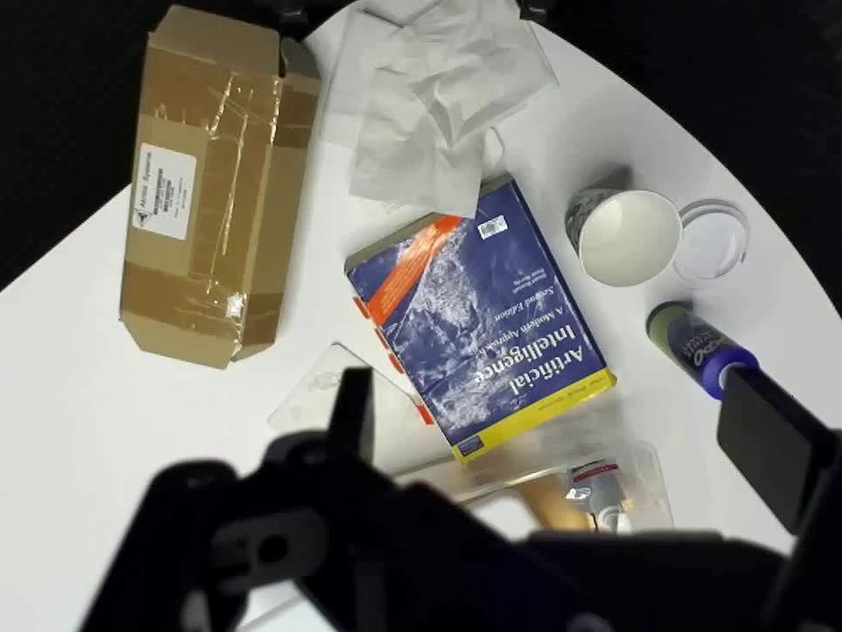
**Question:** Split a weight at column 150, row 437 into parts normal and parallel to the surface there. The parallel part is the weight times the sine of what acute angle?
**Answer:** 0°

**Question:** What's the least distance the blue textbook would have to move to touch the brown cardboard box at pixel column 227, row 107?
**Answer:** 5.5cm

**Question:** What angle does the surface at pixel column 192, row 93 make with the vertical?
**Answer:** 81°

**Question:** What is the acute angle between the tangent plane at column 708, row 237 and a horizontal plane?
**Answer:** 5°

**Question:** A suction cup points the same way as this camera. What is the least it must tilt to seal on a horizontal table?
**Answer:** 19°

